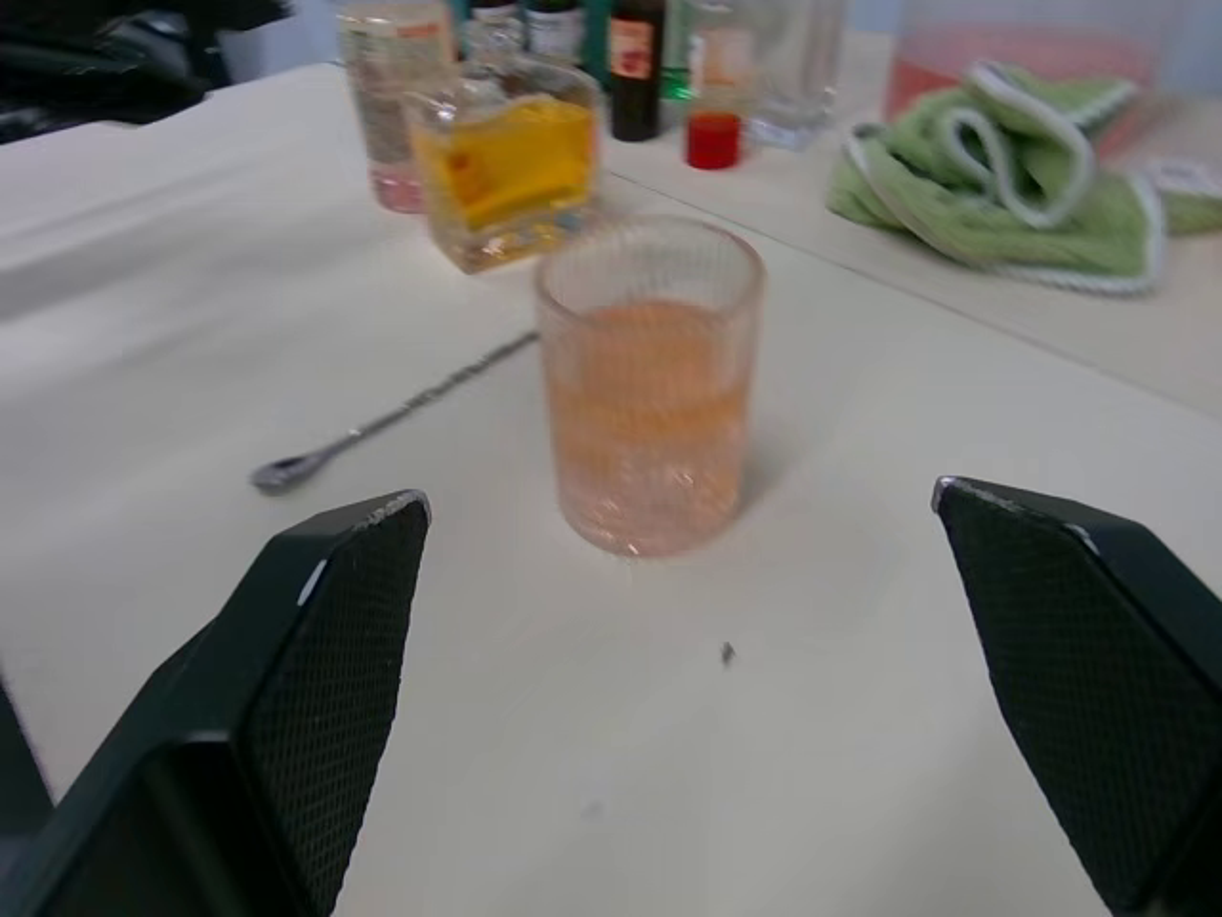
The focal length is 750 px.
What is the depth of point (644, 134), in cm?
53.6
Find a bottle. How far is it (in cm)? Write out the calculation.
Location: (634, 85)
Edges: (610, 70), (659, 70)
Span in pixels = 659 − 610 = 49 px
Real span ≈ 3.5 cm
Distance from the camera = focal length × real span / span in pixels = 750 × 3.5 / 49 = 53.6 cm
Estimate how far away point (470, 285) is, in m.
0.402
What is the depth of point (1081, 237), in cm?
38.4
